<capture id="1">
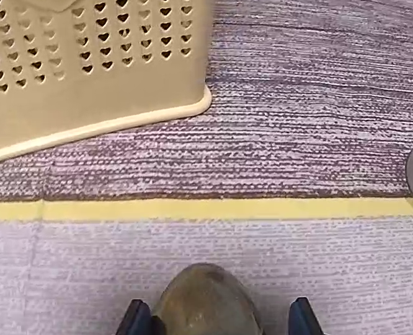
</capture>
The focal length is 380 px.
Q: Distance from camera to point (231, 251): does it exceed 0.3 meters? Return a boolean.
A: False
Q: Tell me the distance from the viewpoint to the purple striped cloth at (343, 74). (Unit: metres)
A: Around 0.231 meters
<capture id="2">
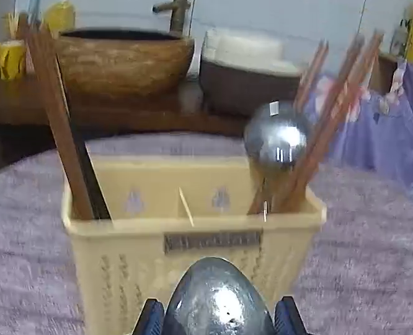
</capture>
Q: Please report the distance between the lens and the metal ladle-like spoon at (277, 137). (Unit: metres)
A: Around 0.248 meters
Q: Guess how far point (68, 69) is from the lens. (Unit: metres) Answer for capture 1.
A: Around 0.153 meters
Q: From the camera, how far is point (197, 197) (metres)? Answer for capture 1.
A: Around 0.159 meters
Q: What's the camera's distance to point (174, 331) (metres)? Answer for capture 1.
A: Around 0.106 meters
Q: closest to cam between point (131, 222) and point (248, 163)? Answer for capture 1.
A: Point (131, 222)
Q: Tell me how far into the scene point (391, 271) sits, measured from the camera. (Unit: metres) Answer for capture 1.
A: Around 0.137 meters
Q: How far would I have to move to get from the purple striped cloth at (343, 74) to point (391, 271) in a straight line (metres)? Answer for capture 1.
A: Around 0.140 meters
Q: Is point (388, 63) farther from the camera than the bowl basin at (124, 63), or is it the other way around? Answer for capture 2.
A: Point (388, 63)
